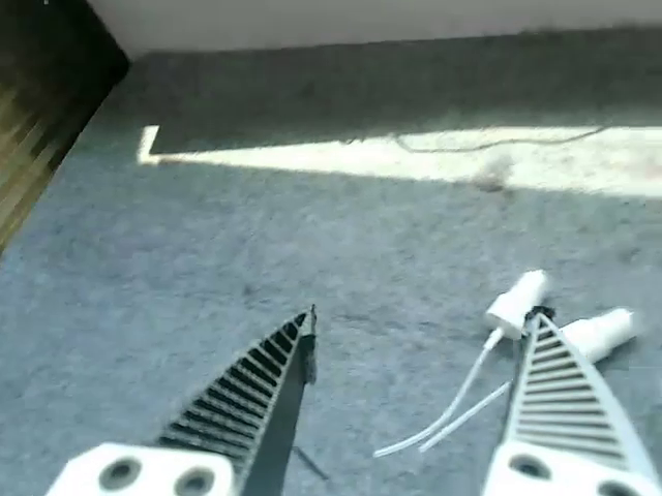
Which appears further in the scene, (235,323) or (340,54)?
(340,54)

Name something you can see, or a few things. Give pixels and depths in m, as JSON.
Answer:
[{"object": "spray tops", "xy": [518, 303], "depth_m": 0.264}]

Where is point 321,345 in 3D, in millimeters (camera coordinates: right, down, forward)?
(-6, 64, 305)

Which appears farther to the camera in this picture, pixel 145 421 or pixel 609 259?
pixel 145 421

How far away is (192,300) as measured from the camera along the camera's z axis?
13.95 inches

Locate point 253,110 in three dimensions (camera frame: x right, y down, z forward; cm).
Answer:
(-7.4, -13.3, 45.2)

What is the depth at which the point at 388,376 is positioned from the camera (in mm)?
282

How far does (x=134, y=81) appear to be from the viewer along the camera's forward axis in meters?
0.540

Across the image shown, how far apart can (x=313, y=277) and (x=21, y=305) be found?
0.266m

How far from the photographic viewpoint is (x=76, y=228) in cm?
43.4

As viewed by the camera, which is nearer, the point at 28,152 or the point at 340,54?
the point at 340,54

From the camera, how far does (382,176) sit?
14.34 inches

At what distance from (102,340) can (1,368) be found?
0.095 m

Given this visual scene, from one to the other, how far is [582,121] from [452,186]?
0.104 m

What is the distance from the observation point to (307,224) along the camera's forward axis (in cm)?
36.0

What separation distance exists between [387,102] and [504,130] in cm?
10.4

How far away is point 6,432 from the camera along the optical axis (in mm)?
344

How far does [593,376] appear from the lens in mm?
93
